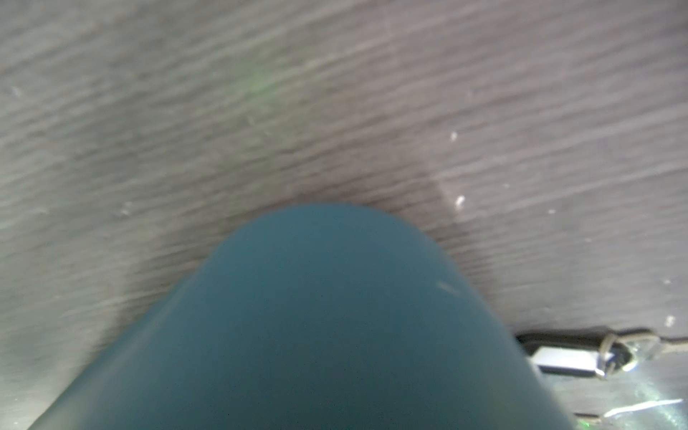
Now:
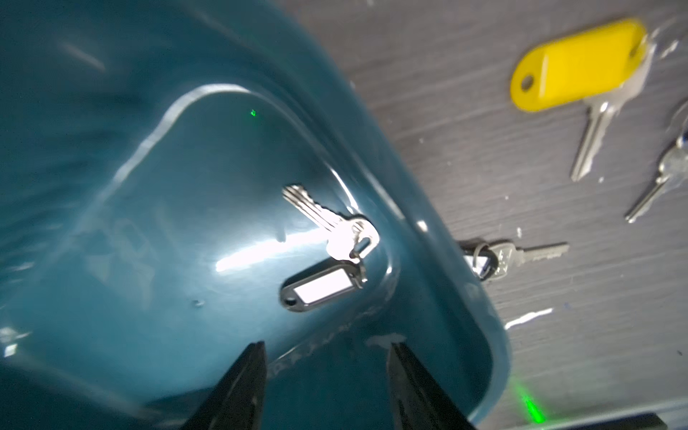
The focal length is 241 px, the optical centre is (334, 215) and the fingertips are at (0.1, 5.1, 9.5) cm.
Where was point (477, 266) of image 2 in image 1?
[602, 362]
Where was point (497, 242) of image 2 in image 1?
[630, 332]
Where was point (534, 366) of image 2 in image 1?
out of view
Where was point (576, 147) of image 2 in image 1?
out of view
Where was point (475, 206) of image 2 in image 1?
[613, 292]
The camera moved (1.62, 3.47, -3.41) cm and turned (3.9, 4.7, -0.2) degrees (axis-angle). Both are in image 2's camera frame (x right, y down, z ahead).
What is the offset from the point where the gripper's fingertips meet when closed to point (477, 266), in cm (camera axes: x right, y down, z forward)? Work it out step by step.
Same point in image 1: (602, 362)
Lens distortion: small
With the camera's turn undone = (602, 362) rotated by (-3.9, -4.7, 0.2) degrees = (571, 373)
Disparity in y = 373 − 266 = 107 px
Pixels from centre = 373 − 215 = 158 px
Depth = (focal length × move down − pixels from centre × move ahead) / disparity = (241 × 3.47 − 158 × (-3.41)) / 107 = (836.27 − (-538.78)) / 107 = 1375.05 / 107 = 12.9 cm
Right of the camera ≈ 7.7 cm
Down from the camera ≈ 2.5 cm
Offset = (right, down, depth) − fingertips = (7.7, 2.5, 12.9) − (0.1, 5.1, 9.5) = (7.6, -2.6, 3.4) cm
Is that point where the fingertips would close? no
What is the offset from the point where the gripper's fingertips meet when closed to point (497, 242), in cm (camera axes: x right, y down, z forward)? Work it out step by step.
Same point in image 1: (630, 332)
Lens distortion: small
With the camera's turn undone = (630, 332) rotated by (-3.9, -4.7, 0.2) degrees = (593, 342)
Disparity in y = 342 − 242 = 100 px
Pixels from centre = 342 − 215 = 127 px
Depth = (focal length × move down − pixels from centre × move ahead) / disparity = (241 × 3.47 − 127 × (-3.41)) / 100 = (836.27 − (-433.07)) / 100 = 1269.34 / 100 = 12.7 cm
Right of the camera = (x − centre x) × depth / focal length = (497 − 334) × 12.7 / 241 = 8.6 cm
Down from the camera = (y − centre y) × depth / focal length = (242 − 215) × 12.7 / 241 = 1.4 cm
Offset = (right, down, depth) − fingertips = (8.6, 1.4, 12.7) − (0.1, 5.1, 9.5) = (8.5, -3.7, 3.2) cm
Is that point where the fingertips would close? no
